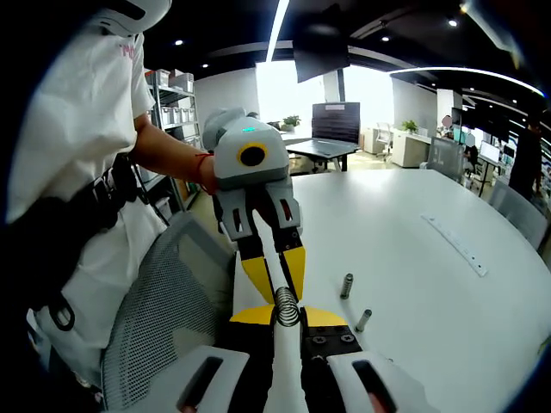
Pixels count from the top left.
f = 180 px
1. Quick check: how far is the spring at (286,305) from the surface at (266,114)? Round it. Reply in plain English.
The real-world distance between the spring at (286,305) and the surface at (266,114) is approximately 434 centimetres.
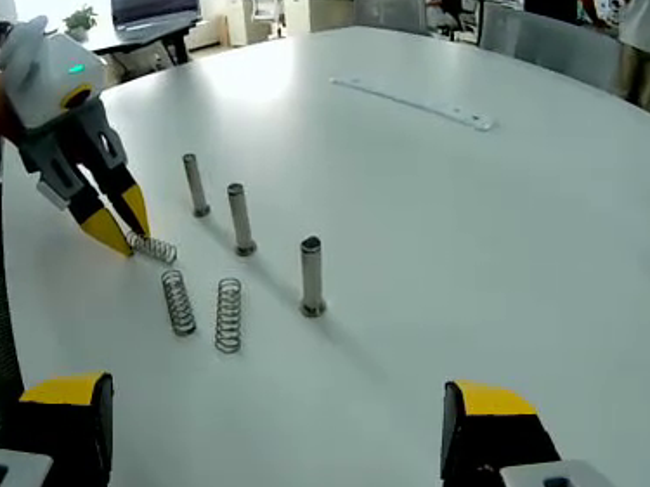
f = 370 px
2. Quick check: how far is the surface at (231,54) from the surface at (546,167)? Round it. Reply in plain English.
The real-world distance between the surface at (231,54) and the surface at (546,167) is approximately 79 centimetres.
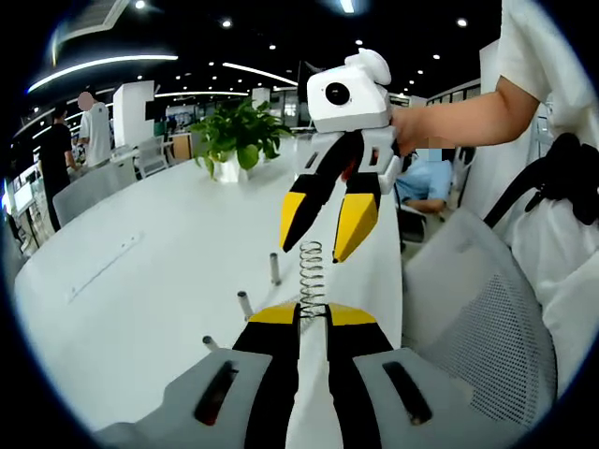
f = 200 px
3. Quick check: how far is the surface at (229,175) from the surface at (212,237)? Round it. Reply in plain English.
The real-world distance between the surface at (229,175) and the surface at (212,237) is approximately 35 centimetres.
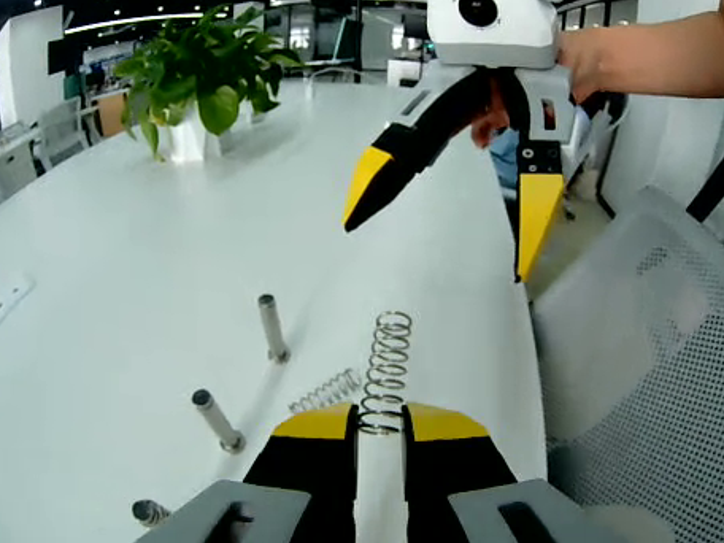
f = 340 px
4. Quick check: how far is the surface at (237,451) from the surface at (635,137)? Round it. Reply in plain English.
The real-world distance between the surface at (237,451) and the surface at (635,137) is approximately 302 centimetres.
